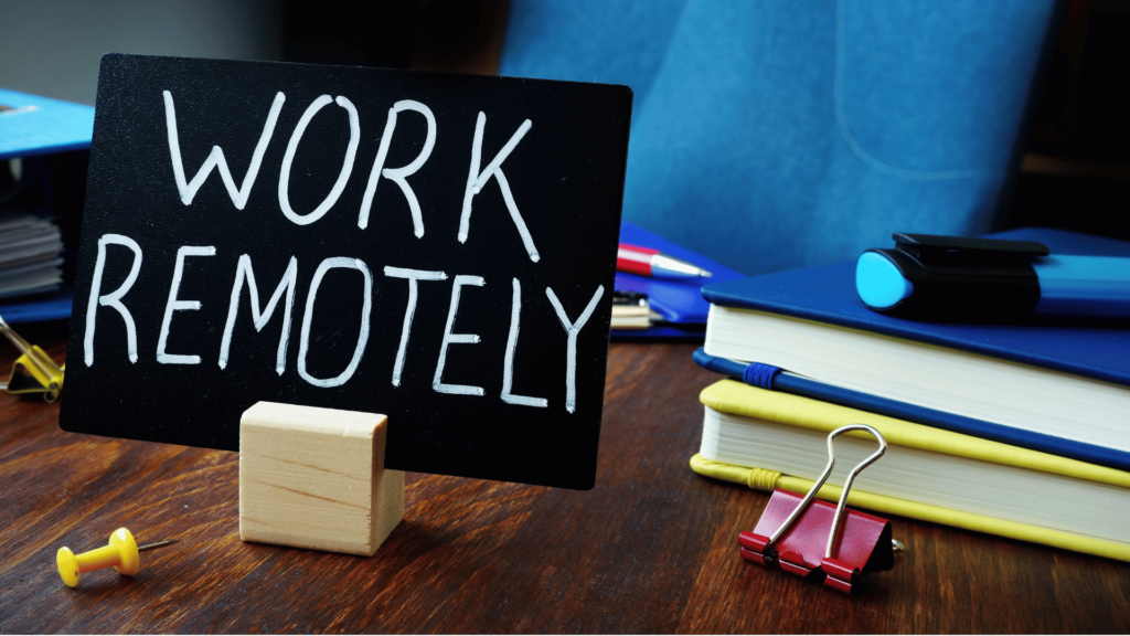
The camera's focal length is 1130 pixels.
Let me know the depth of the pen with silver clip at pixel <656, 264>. around 402 mm
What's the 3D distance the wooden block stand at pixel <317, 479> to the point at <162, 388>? around 40 mm
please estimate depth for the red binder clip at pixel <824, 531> around 213 mm
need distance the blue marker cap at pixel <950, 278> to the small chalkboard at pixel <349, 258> around 124 mm
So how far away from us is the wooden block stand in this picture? around 212 mm
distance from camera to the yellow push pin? around 197 mm
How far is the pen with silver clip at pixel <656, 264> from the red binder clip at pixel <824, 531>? around 199 mm
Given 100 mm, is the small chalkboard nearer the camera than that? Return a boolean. false
